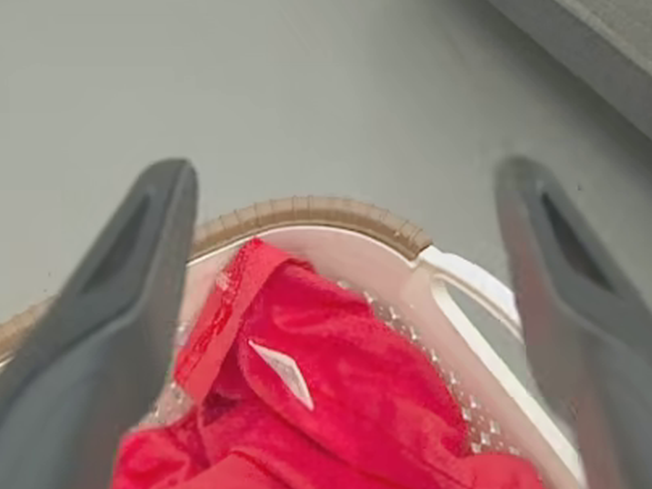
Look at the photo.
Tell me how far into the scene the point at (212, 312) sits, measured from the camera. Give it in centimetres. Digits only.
34.1

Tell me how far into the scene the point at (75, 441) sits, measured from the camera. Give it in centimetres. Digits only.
7.6

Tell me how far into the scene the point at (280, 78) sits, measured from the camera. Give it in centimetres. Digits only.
55.0

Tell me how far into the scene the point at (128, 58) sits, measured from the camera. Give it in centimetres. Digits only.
55.5

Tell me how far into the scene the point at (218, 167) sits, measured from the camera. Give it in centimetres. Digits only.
51.6

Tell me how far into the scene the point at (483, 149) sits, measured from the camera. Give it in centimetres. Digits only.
52.4

